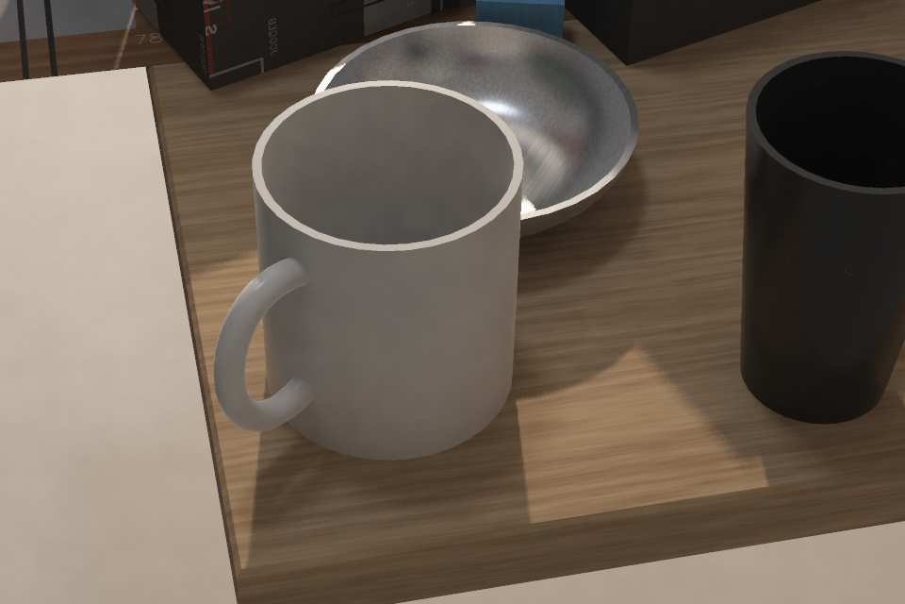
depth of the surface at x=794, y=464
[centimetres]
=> About 65.8 centimeters.
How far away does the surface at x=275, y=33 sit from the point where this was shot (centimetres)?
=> I'd estimate 80.6 centimeters.
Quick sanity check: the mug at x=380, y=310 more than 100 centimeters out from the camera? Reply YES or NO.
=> NO
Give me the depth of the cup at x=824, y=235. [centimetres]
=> I'd estimate 60.5 centimeters.
